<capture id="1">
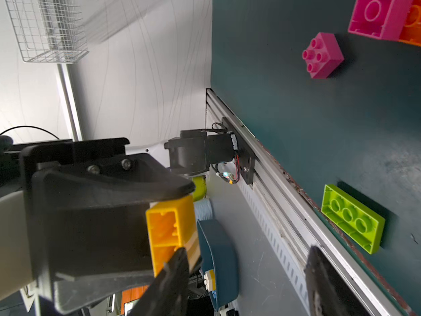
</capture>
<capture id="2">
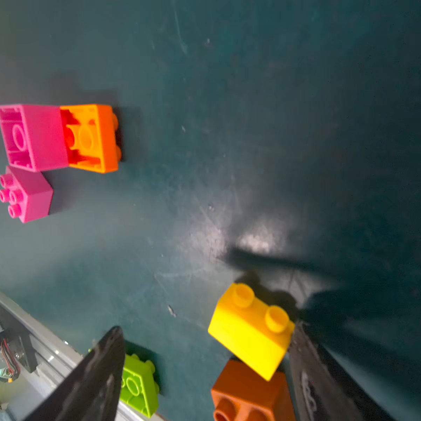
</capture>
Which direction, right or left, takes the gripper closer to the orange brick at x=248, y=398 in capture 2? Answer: right
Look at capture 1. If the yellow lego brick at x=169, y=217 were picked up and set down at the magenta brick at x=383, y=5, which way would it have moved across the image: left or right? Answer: right
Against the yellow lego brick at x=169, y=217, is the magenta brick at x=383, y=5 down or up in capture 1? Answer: up
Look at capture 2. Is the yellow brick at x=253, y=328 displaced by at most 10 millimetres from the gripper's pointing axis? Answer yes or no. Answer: no
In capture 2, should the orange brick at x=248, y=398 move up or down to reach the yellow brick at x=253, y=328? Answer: up
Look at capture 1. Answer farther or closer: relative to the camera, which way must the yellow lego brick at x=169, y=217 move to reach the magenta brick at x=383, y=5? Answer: farther
